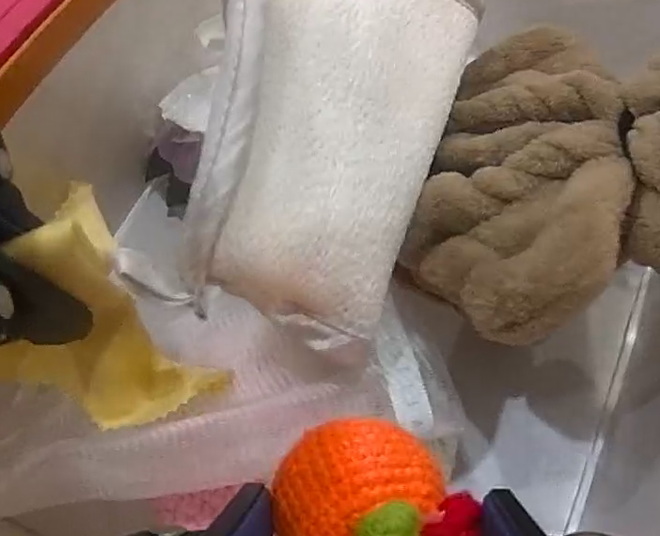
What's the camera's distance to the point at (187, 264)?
That's 167 millimeters.

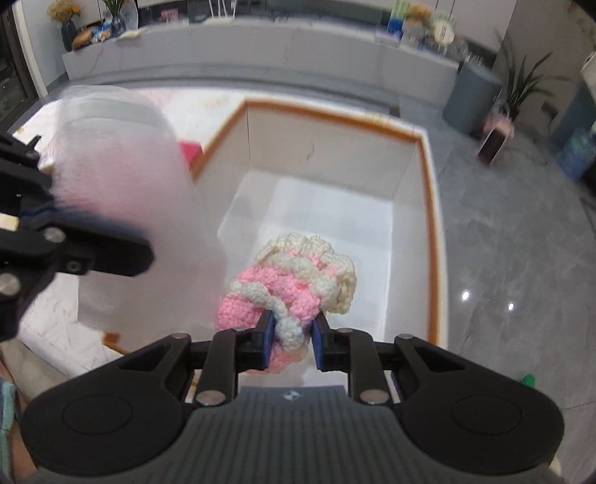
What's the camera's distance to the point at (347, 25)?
That's 1281 millimeters.

